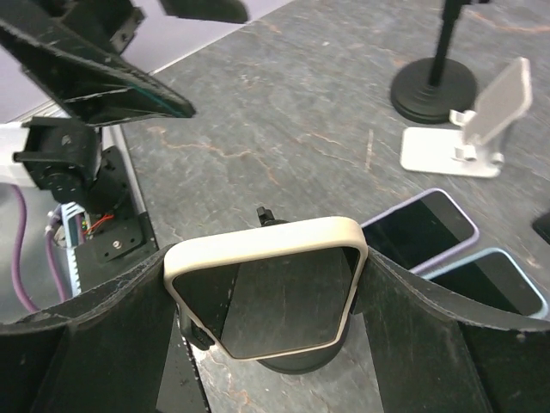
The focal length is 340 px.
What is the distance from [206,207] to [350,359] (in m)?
0.261

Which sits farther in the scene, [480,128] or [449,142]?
[449,142]

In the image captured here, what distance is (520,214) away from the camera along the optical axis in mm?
369

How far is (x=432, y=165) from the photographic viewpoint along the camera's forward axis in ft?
1.347

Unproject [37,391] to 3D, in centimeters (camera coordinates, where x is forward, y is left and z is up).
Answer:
(6.0, 4.3, -3.3)

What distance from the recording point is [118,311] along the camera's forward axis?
8.9 centimetres

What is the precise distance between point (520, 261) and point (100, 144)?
0.509 m

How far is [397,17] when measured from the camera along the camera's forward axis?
55.3 centimetres

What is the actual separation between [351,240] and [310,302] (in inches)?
1.81

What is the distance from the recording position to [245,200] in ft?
1.499

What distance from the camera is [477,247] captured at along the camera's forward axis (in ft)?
1.188

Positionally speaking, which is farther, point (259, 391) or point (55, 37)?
point (259, 391)

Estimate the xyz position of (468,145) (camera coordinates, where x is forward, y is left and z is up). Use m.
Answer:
(0.373, -0.218, 0.069)

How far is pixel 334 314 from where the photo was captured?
16.3cm

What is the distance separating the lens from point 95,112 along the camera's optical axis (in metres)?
0.222

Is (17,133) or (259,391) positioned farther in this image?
(17,133)

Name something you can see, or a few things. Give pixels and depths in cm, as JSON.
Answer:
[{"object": "white case", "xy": [266, 301], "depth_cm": 14.1}]

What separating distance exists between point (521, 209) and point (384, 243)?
0.157 metres
